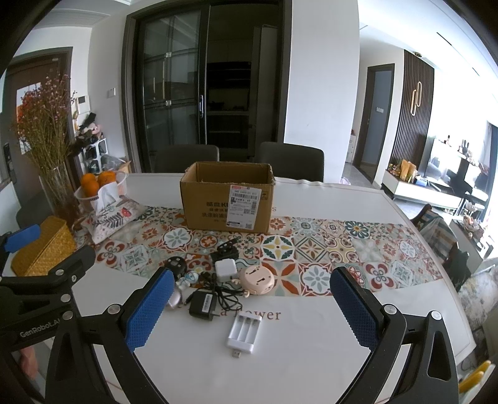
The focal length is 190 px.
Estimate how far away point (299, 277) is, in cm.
41.4
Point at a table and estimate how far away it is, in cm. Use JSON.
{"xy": [311, 357], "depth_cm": 25.8}
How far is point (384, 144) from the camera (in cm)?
231.6
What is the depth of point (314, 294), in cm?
37.6
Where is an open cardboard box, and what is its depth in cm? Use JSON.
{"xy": [227, 199], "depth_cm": 46.9}
